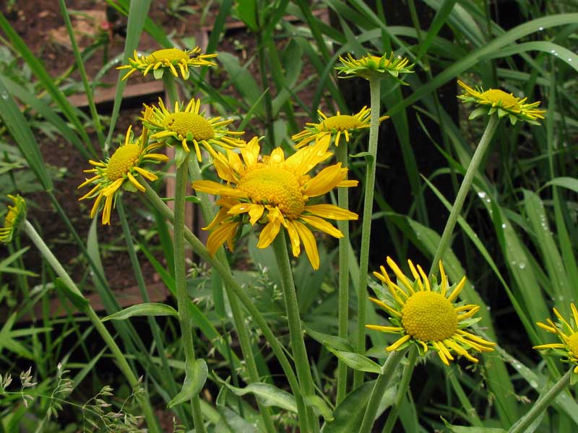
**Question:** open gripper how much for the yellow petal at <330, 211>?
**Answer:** Looks like 0.6 cm.

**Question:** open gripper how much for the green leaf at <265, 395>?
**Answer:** Looks like 1.1 cm.

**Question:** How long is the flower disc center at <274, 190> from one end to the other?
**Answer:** I'd put the flower disc center at <274, 190> at 2.8 cm.

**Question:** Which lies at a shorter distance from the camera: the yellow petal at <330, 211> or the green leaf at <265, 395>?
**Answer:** The yellow petal, by the look of it.

